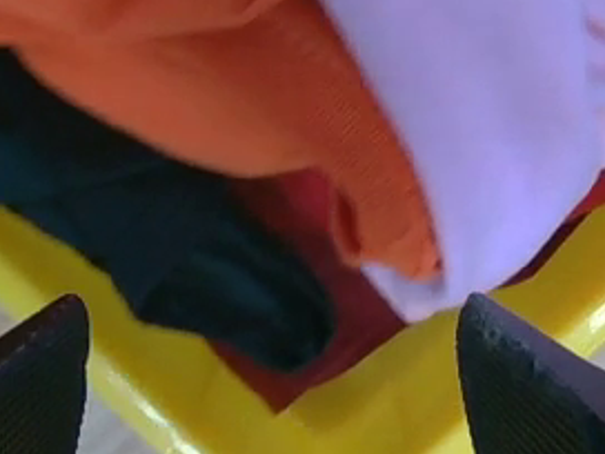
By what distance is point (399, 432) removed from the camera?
26.7 cm

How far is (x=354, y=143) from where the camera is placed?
0.17 metres

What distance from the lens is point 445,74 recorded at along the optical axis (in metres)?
0.17

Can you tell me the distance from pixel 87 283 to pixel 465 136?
0.13 metres

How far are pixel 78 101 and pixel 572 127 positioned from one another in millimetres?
113

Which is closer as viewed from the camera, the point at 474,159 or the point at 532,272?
the point at 474,159

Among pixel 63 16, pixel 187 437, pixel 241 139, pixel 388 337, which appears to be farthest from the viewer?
pixel 388 337

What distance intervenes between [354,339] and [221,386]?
45 mm

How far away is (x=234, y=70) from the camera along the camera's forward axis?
0.17 metres

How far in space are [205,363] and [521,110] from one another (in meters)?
0.14

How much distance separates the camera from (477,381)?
15.0cm

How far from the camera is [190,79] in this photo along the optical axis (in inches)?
7.43

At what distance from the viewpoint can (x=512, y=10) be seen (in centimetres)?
16.8

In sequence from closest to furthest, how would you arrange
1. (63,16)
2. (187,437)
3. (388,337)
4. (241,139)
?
(63,16) < (241,139) < (187,437) < (388,337)

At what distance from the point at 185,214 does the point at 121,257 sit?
2.2 cm

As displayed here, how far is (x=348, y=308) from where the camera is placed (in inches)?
10.78

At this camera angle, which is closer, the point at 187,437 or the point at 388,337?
the point at 187,437

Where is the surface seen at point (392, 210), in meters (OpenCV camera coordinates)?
(0.018, -0.003, 0.177)

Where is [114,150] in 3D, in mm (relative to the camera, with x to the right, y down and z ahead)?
(-47, -19, 216)

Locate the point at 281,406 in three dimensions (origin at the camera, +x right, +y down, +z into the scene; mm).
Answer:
(-7, 59, 287)

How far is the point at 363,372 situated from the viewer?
0.30m

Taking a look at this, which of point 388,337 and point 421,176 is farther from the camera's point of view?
point 388,337

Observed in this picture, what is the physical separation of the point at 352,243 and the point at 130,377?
0.09 metres
